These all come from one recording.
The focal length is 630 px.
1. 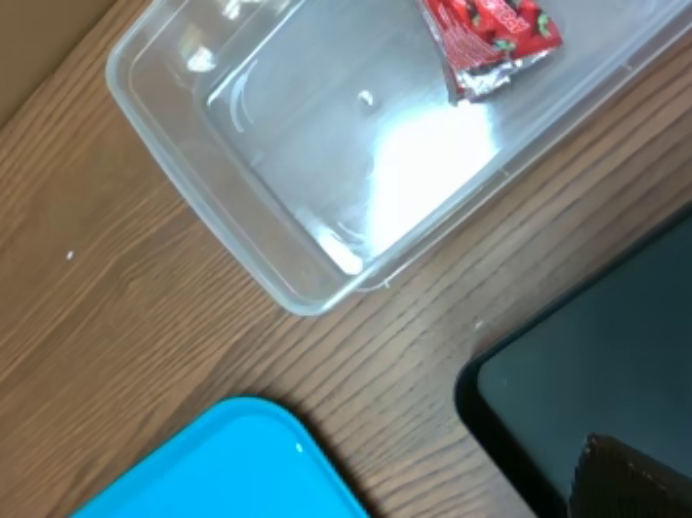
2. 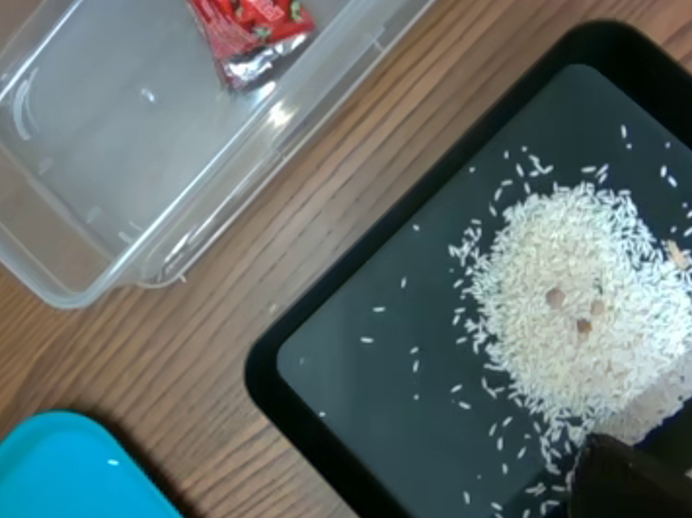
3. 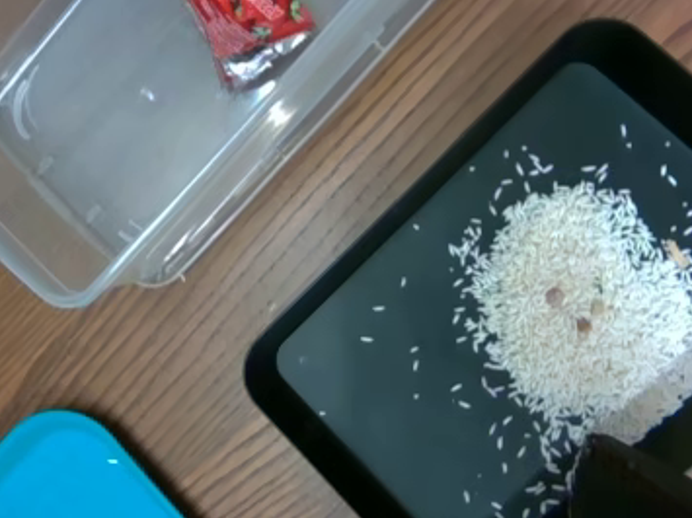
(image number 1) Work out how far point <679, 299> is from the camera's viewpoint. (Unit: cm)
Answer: 37.4 cm
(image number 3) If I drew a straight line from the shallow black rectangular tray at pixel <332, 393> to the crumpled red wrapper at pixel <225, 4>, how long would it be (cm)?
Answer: 23.5 cm
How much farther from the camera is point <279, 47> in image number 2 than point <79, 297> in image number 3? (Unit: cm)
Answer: 7.6 cm
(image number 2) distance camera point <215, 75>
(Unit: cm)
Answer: 37.8 cm
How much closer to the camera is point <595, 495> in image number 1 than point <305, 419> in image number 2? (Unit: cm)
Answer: 28.0 cm
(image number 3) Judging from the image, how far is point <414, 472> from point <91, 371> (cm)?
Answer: 20.7 cm
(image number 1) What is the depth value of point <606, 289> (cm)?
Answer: 38.1 cm
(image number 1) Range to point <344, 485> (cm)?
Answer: 40.6 cm
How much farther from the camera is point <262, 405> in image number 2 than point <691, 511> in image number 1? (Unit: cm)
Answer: 29.9 cm
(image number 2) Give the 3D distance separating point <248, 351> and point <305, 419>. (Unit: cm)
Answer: 5.2 cm
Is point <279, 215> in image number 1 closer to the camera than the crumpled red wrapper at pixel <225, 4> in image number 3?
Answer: no
